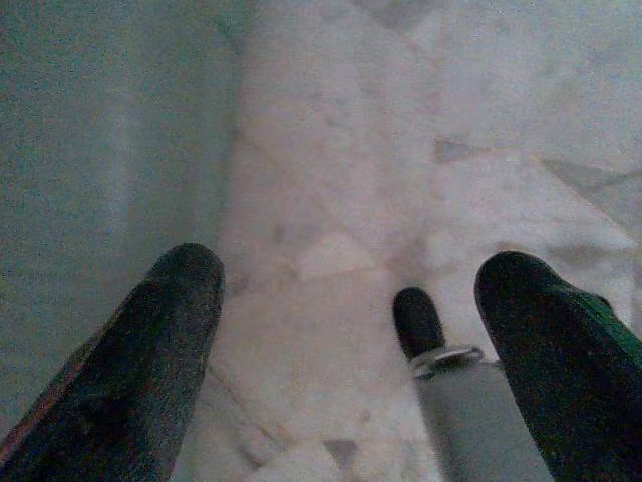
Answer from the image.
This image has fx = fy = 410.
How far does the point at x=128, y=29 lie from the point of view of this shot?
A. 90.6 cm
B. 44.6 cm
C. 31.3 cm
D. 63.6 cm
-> C
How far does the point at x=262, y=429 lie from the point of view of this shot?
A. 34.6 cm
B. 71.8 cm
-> B
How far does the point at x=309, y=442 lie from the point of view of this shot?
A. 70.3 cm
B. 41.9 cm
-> A
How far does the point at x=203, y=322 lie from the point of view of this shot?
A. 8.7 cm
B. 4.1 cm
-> A
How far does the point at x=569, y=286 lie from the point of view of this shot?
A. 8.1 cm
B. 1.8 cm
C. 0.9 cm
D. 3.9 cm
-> A
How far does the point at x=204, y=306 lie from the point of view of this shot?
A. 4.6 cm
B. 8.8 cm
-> B
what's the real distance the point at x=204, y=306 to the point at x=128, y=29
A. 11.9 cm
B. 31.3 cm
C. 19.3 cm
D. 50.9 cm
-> B
